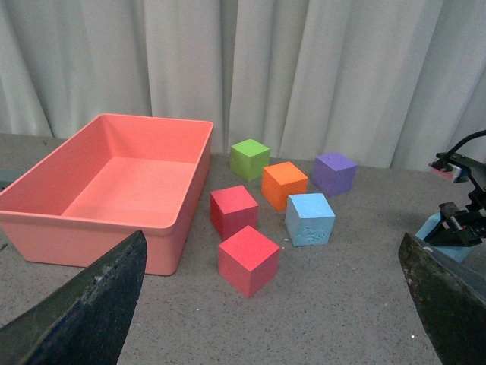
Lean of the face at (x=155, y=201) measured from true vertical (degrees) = 89 degrees
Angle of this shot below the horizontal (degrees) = 33 degrees
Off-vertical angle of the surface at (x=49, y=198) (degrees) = 2 degrees
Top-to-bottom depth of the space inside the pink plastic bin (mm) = 100 mm
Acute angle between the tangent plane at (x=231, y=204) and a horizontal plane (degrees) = 0 degrees
